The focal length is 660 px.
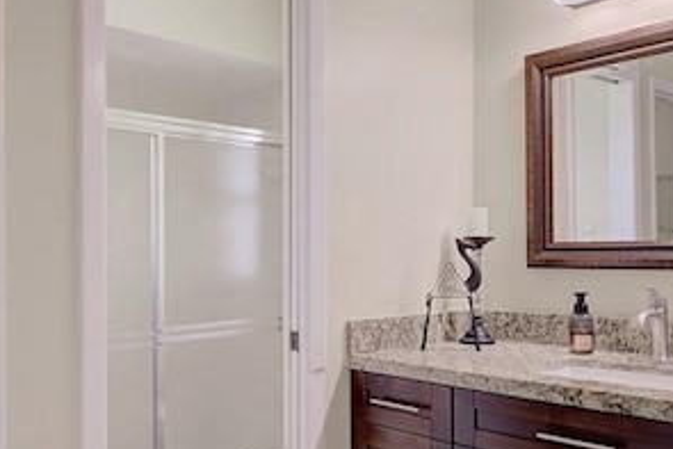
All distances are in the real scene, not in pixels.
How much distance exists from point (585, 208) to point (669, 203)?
27 cm

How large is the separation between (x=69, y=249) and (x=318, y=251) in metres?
0.76

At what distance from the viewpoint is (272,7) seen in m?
3.26

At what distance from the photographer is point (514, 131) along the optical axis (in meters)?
2.52

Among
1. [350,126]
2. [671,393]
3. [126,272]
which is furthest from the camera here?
[126,272]

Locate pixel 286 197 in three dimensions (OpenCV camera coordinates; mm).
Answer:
(-160, -82, 2076)

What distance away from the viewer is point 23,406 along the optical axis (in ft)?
4.82

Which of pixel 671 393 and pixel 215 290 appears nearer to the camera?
pixel 671 393

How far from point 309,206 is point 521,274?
0.93 m

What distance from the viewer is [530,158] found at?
244 cm

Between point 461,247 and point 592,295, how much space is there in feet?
1.53

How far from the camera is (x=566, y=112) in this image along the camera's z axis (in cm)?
239

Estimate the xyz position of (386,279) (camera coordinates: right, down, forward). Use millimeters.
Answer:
(169, 191, 2273)

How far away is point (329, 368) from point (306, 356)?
0.33 ft

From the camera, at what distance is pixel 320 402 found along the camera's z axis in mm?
2060

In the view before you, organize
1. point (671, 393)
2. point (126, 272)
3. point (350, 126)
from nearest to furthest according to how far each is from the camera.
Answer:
1. point (671, 393)
2. point (350, 126)
3. point (126, 272)

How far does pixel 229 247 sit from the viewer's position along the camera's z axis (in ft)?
10.7

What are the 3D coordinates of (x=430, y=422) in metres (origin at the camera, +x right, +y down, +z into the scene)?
(0.27, 0.58, 1.90)

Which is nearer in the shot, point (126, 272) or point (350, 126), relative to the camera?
point (350, 126)

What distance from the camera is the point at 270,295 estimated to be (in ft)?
11.1

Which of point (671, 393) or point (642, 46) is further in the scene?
point (642, 46)

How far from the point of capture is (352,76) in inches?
86.5

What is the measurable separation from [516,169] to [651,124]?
471 millimetres
